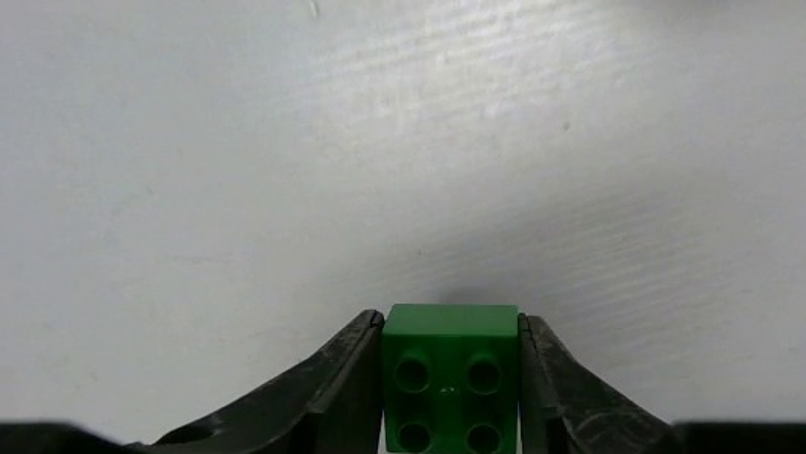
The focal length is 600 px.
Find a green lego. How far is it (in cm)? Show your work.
Location: (450, 357)
Edges: (448, 452), (450, 305)
Size in pixels = √((450 − 448)² + (452 − 305)²) = 147 px
Actual size ≈ 3.6 cm
Depth = focal length × actual size / size in pixels = 600 × 3.6 / 147 = 14.7 cm
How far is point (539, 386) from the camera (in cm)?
9.8
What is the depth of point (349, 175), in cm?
20.1
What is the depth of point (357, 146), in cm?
20.0
